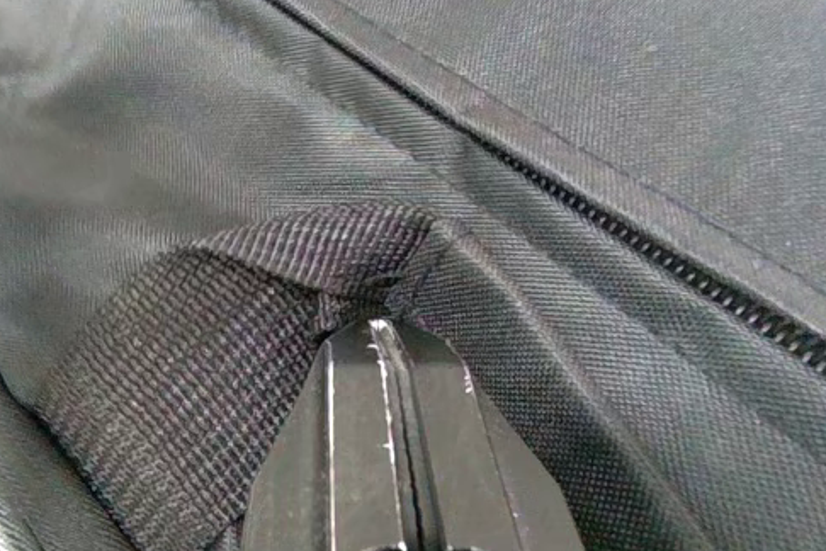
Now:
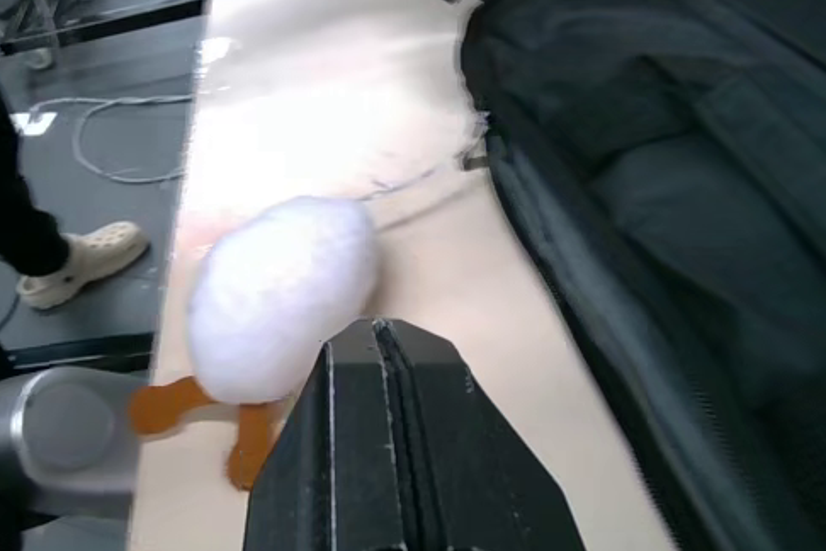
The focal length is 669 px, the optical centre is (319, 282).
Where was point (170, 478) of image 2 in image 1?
out of view
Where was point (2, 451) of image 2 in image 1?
out of view
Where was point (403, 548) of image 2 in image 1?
on the gripper
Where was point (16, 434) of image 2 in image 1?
out of view
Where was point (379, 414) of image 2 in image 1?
on the gripper
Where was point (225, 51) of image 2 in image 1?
out of view
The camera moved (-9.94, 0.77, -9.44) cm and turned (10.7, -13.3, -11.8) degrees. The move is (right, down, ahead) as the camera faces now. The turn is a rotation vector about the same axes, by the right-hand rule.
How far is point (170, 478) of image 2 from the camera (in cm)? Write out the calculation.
Match in image 1: out of view, so can't triangulate
Depth: about 21.6 cm
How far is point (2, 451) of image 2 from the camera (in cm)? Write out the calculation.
Match in image 1: out of view, so can't triangulate
Depth: about 38.3 cm
